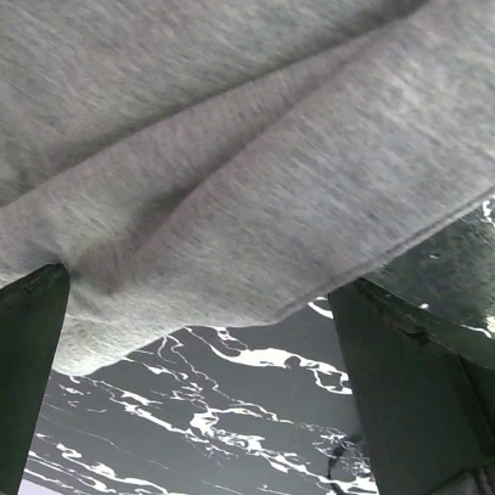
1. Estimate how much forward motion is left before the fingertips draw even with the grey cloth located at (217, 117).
approx. 1.2 centimetres
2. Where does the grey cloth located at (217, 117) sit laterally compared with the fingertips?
0.5 centimetres right
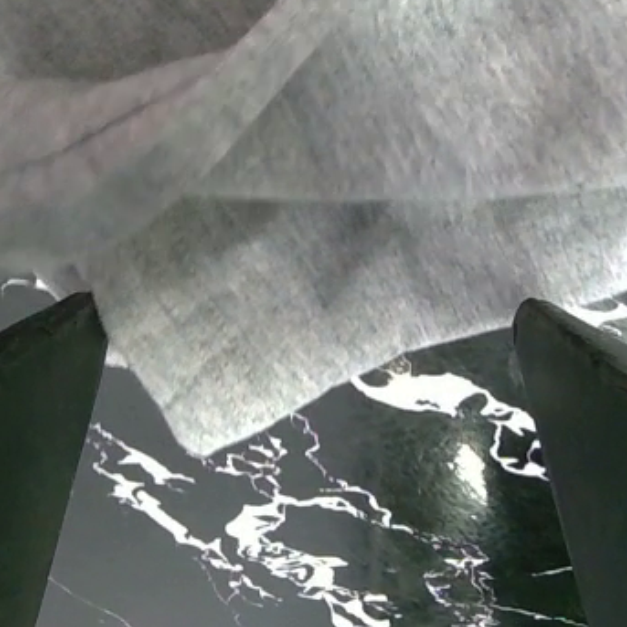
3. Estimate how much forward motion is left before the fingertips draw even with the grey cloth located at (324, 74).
approx. 0.9 centimetres
